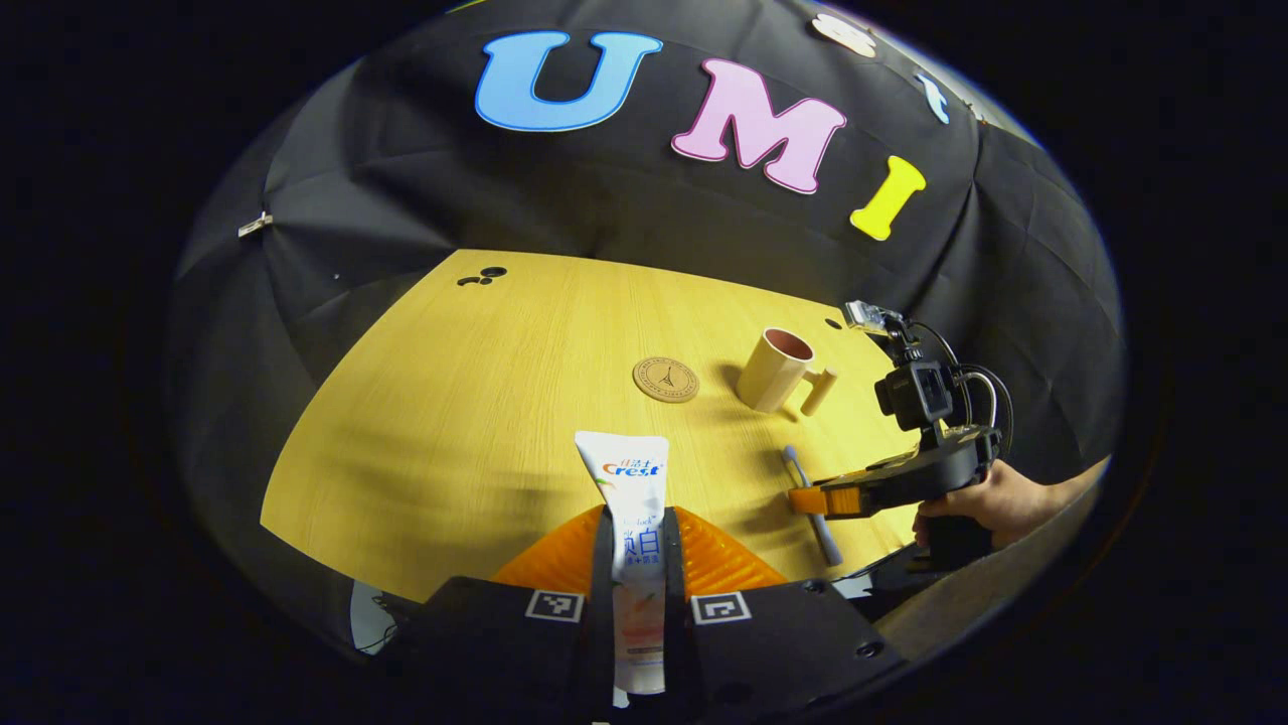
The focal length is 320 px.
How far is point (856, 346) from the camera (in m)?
0.703
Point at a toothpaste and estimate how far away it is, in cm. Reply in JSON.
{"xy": [624, 459], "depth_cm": 13.6}
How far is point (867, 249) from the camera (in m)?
0.689
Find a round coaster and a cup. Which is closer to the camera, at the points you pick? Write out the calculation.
Round coaster: at (664, 376), depth ~ 43.0 cm
Cup: at (776, 371), depth ~ 37.3 cm
Compare the depths: 37.3 < 43.0
Answer: cup
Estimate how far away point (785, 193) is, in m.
0.574
